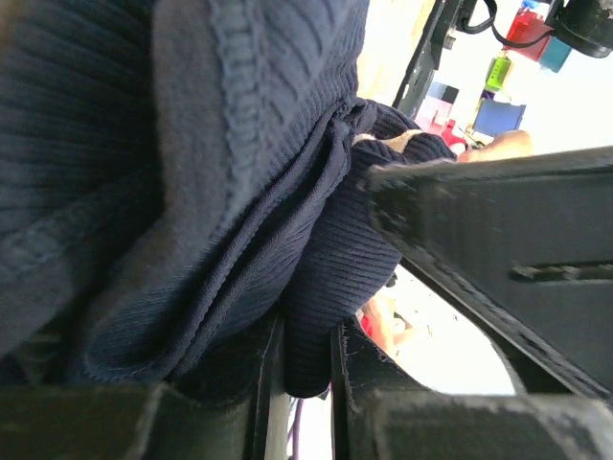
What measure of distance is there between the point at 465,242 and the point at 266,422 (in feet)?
0.171

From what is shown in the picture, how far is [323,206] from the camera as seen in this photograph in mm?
109

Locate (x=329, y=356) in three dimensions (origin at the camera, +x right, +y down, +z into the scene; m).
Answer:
(0.007, 0.035, 0.116)

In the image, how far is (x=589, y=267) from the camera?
7.7 centimetres

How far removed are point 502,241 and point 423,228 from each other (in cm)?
1.6

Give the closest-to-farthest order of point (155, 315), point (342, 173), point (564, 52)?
point (155, 315) < point (342, 173) < point (564, 52)

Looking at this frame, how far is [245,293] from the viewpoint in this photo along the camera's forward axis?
9.9 centimetres

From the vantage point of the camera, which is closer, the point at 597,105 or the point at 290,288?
the point at 290,288

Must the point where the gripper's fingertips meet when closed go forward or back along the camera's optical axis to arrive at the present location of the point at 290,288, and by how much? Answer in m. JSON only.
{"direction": "back", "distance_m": 0.033}

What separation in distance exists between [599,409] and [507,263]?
0.053m

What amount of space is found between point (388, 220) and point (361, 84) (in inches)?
4.00

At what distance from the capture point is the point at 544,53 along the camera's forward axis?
2227mm

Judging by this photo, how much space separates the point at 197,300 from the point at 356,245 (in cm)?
4.7

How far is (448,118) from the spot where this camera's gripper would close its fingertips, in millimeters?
842

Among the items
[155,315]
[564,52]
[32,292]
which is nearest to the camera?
[32,292]

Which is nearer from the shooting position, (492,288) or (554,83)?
(492,288)

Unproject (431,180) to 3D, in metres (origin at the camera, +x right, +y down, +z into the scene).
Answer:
(0.026, -0.010, 0.083)

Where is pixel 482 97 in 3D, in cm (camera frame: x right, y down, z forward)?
(104.4, -78.6, 238.3)

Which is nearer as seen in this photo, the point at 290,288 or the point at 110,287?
the point at 110,287

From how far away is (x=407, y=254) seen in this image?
0.286 ft

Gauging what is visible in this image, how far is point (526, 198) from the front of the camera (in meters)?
0.079

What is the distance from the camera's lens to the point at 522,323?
0.080 m

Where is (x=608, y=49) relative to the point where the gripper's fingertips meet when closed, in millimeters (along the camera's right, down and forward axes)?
(225, -161, 146)

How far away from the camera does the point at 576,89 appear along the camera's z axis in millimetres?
2271

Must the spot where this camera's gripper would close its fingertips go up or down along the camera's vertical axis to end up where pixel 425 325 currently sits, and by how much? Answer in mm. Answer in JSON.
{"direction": "down", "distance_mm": 240}

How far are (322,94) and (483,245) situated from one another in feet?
0.162

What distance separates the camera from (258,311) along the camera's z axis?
10.9 centimetres
